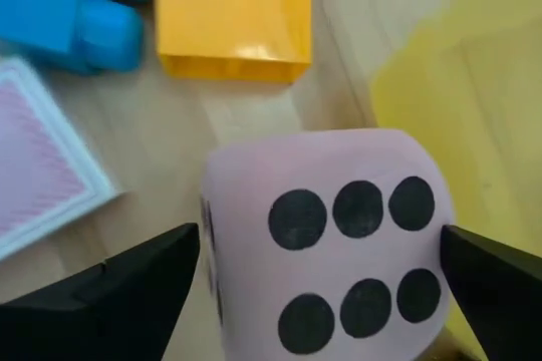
tcp to the pink-backed card at (x=40, y=184) along the approach axis, how far
[1] 1.3 cm [2] 0.4 cm [3] 2.4 cm [4] 0.8 cm
Answer: [3] 2.4 cm
Exercise: find the lateral displacement from the fingertips to the pink-backed card at (x=40, y=184).
[1] right by 10.9 cm [2] left by 10.9 cm
Answer: [2] left by 10.9 cm
Need the vertical delta between the gripper's pointing axis and the pink-backed card at (x=40, y=184) in gripper coordinates. Answer in cm.
Answer: up by 1.0 cm
Measure how far the pink die at (x=327, y=202) sits above or below the gripper's centerline in the wrist view. Answer in cm.
Answer: up by 1.7 cm
Compute the depth of the pink die at (x=327, y=202) in camera coordinates.
[1] 9.6 cm [2] 4.8 cm
Answer: [1] 9.6 cm
